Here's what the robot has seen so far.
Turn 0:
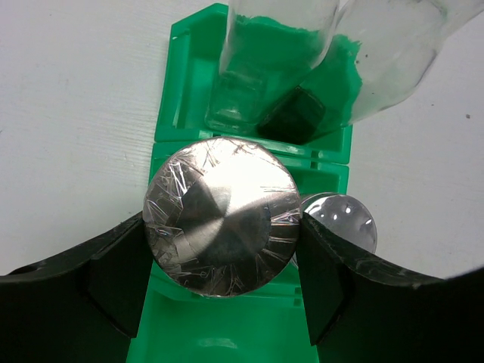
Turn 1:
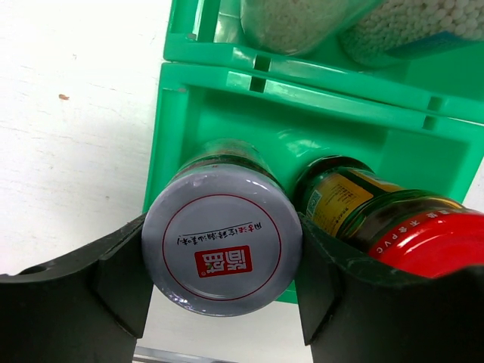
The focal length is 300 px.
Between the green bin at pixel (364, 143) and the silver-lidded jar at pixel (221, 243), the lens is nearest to the silver-lidded jar.
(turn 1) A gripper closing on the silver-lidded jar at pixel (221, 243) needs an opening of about 6 cm.
